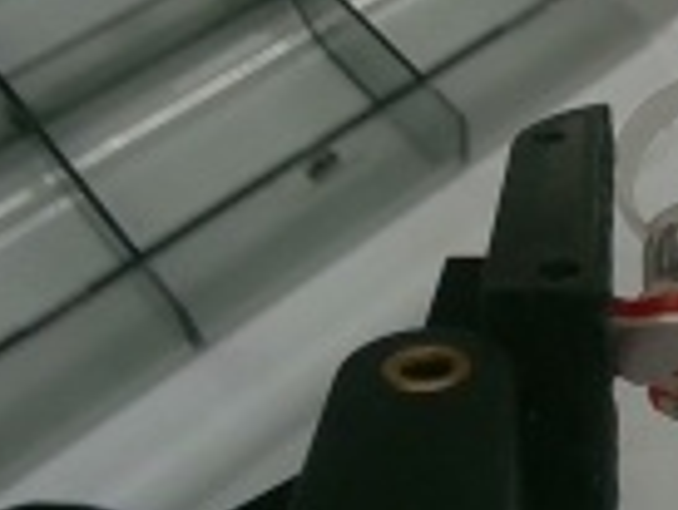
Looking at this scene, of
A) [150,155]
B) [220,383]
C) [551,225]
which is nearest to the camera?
[551,225]

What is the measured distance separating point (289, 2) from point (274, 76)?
17 millimetres

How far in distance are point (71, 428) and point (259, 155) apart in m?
0.063

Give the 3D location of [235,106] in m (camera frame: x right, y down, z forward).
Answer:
(-0.021, -0.032, 0.237)

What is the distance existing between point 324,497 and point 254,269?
0.134 m

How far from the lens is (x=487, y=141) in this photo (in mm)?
220

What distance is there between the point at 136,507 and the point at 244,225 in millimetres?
54

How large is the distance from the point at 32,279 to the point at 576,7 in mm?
114

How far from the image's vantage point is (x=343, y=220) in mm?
204

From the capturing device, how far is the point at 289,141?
231 mm

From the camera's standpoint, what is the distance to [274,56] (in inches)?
9.50

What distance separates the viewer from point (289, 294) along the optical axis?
0.215 meters

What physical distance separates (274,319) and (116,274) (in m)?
0.048

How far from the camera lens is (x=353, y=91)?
0.767ft

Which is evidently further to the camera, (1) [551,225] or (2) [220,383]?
(2) [220,383]

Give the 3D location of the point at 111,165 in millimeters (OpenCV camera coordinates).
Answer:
(-44, -18, 233)

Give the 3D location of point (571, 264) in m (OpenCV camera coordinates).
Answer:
(0.017, 0.001, 0.078)

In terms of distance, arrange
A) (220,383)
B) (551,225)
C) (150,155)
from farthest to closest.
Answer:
1. (150,155)
2. (220,383)
3. (551,225)

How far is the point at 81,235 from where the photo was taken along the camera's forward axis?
0.743 feet

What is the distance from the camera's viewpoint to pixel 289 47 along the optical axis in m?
0.242

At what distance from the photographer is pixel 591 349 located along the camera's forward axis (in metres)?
0.076
